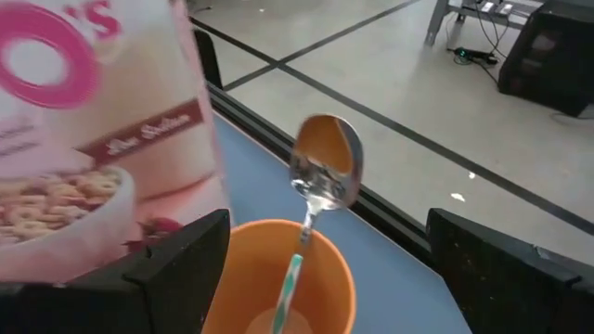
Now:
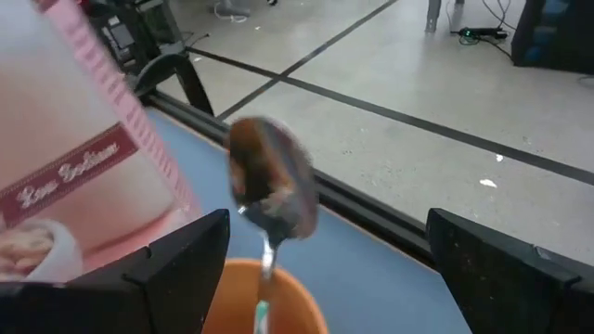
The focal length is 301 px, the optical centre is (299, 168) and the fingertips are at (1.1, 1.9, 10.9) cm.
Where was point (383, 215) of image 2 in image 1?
[386, 211]
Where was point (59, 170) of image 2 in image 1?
[141, 129]
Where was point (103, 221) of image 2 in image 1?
[160, 176]
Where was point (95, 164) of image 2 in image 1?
[169, 128]
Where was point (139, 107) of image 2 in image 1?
[205, 85]
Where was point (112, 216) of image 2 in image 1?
[167, 173]
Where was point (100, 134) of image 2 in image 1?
[178, 105]
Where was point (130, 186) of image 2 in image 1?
[187, 150]
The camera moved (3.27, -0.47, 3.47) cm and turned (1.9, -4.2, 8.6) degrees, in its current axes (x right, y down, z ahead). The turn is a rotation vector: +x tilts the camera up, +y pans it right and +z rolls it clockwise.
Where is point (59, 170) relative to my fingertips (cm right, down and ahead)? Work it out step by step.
Same point in image 1: (141, 129)
Lens distortion: small
Without the rotation = (141, 129) rotated by (-1.9, 4.2, -8.6) degrees = (165, 162)
Shift in x = 165 − 59 = 106 px
Pixels from centre = 165 − 299 = -134 px
Depth = (focal length × move right − pixels from centre × move ahead) / shift = (301 × 3.27 − (-134) × 3.47) / 106 = (984.27 − (-464.98)) / 106 = 1449.25 / 106 = 13.7 cm
Right of the camera = (x − centre x) × depth / focal length = (59 − 299) × 13.7 / 301 = -10.9 cm
Down from the camera = (y − centre y) × depth / focal length = (170 − 168) × 13.7 / 301 = 0.1 cm
Offset = (right, down, depth) − fingertips = (-10.9, 0.1, 13.7) − (1.1, 1.9, 10.9) = (-12.0, -1.8, 2.8) cm
Between the fingers? no
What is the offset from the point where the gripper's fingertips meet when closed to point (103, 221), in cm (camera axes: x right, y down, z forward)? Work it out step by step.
Same point in image 1: (160, 176)
Lens distortion: small
Without the rotation = (160, 176) rotated by (-1.9, 4.2, -8.6) degrees = (189, 204)
Shift in x = 189 − 103 = 86 px
Pixels from centre = 189 − 299 = -110 px
Depth = (focal length × move right − pixels from centre × move ahead) / shift = (301 × 3.27 − (-110) × 3.47) / 86 = (984.27 − (-381.7)) / 86 = 1365.97 / 86 = 15.9 cm
Right of the camera = (x − centre x) × depth / focal length = (103 − 299) × 15.9 / 301 = -10.4 cm
Down from the camera = (y − centre y) × depth / focal length = (221 − 168) × 15.9 / 301 = 2.8 cm
Offset = (right, down, depth) − fingertips = (-10.4, 2.8, 15.9) − (1.1, 1.9, 10.9) = (-11.5, 0.9, 5.0) cm
Between the fingers? no
